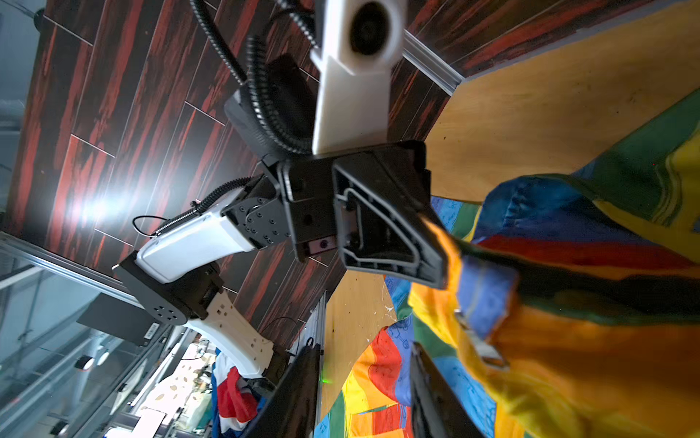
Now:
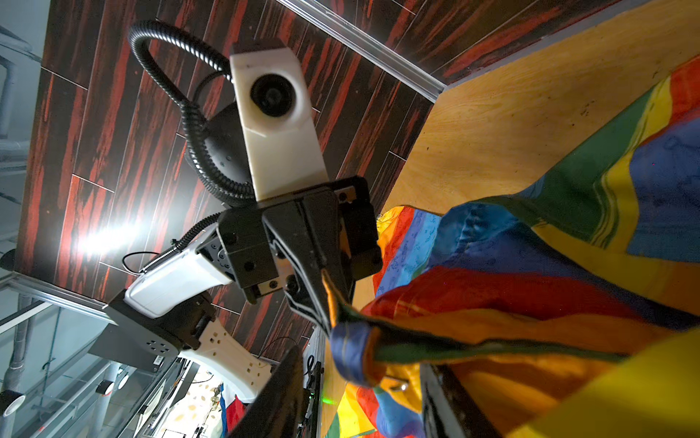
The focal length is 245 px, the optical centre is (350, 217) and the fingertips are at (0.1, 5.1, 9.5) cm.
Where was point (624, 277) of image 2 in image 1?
[692, 253]
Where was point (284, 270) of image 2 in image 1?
[347, 225]
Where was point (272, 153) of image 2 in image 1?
[346, 99]
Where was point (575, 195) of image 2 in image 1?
[631, 177]
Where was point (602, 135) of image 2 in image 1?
[665, 119]
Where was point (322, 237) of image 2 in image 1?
[407, 186]
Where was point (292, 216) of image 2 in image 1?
[368, 165]
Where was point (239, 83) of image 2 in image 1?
[347, 6]
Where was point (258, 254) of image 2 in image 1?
[319, 207]
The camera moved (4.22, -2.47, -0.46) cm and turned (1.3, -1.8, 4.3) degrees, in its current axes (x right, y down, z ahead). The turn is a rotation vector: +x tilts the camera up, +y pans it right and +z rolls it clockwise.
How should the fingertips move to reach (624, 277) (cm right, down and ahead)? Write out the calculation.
Same point in image 1: (692, 253)
Lens distortion: small
With the camera's turn undone = (692, 253) rotated by (-1.3, 1.8, -4.3) degrees = (719, 233)
Disparity in x = 719 - 624 = 95 px
Pixels from centre = 719 - 350 = 369 px
Depth = (focal length × move right - pixels from centre × move ahead) / disparity = (245 × 4.22 - 369 × (-0.46)) / 95 = (1033.9 - (-169.74)) / 95 = 1203.64 / 95 = 12.7 cm
Right of the camera ≈ 14.2 cm
Down from the camera ≈ 2.9 cm
From the fingertips = (right, down, depth) - fingertips = (14.2, 2.9, 12.7) - (0.1, 5.1, 9.5) = (14.1, -2.2, 3.2) cm
Between the fingers? no
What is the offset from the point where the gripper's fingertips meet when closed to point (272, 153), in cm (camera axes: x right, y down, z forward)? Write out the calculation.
Same point in image 1: (346, 99)
Lens distortion: small
With the camera's turn undone = (346, 99) rotated by (-1.3, 1.8, -4.3) degrees = (345, 106)
Disparity in x = 345 - 272 = 73 px
Pixels from centre = 345 - 350 = -5 px
Depth = (focal length × move right - pixels from centre × move ahead) / disparity = (245 × 4.22 - (-5) × (-0.46)) / 73 = (1033.9 - 2.3) / 73 = 1031.6 / 73 = 14.1 cm
Right of the camera ≈ -4.5 cm
Down from the camera ≈ -3.4 cm
From the fingertips = (right, down, depth) - fingertips = (-4.5, -3.4, 14.1) - (0.1, 5.1, 9.5) = (-4.6, -8.5, 4.6) cm
Between the fingers? no
